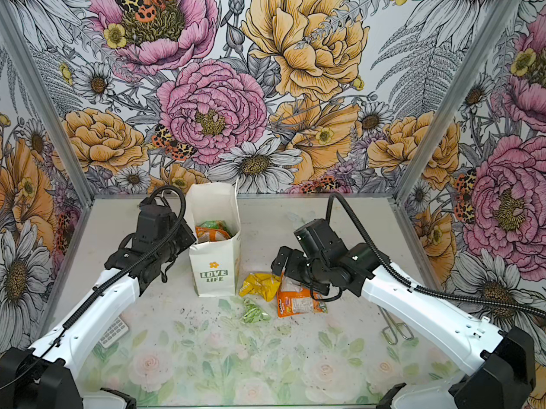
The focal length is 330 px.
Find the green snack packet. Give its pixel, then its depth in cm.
(219, 224), 98.3 cm
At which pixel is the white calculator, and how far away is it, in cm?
(119, 328), 89.6 cm
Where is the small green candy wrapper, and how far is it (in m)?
(253, 313), 0.895 m
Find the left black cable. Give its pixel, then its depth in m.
(183, 217), 0.625 m
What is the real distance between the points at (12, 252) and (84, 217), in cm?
40.4
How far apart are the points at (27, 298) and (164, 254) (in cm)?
51.9
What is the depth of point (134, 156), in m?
1.14
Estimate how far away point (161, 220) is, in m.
0.62
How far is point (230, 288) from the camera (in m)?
0.94
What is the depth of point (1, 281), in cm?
81.2
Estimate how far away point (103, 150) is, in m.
1.12
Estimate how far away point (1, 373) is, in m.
0.41
